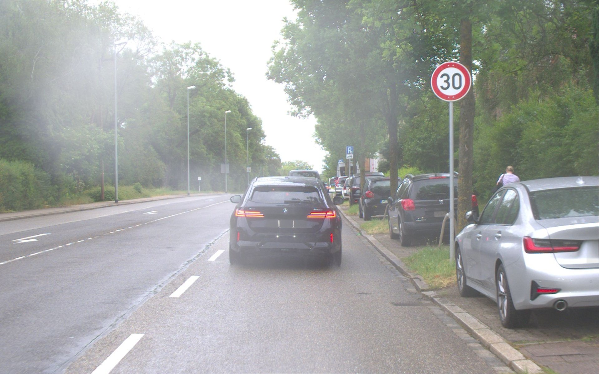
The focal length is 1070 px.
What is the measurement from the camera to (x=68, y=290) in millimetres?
13466

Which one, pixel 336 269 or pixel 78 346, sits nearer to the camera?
pixel 78 346

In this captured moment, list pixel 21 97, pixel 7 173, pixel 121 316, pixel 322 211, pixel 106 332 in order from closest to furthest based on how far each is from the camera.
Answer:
pixel 106 332
pixel 121 316
pixel 322 211
pixel 7 173
pixel 21 97

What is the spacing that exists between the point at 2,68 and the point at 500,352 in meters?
49.7

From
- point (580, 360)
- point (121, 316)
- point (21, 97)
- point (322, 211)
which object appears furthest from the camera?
point (21, 97)

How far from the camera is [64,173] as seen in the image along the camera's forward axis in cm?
5782

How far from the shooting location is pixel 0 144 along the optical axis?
186 feet

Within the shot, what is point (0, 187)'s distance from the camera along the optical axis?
46092 millimetres

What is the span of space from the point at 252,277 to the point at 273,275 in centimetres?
63

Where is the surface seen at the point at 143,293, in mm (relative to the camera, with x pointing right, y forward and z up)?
(-1953, 13596, -1391)

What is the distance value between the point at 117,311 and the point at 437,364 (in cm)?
447

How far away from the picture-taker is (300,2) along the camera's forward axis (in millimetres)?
31882

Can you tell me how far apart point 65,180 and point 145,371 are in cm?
5101

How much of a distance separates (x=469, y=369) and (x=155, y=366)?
2.55 m

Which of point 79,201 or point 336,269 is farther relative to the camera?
point 79,201

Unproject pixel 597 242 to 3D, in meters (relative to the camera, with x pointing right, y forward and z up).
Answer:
(2.70, 9.63, -0.53)

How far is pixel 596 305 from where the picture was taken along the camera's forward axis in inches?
375

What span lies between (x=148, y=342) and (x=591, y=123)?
50.7ft

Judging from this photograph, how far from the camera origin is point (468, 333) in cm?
1060

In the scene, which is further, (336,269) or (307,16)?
(307,16)

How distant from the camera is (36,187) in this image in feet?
171

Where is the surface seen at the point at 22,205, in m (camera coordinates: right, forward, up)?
(-12.88, 50.04, -1.02)

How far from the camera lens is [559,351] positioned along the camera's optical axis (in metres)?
9.27
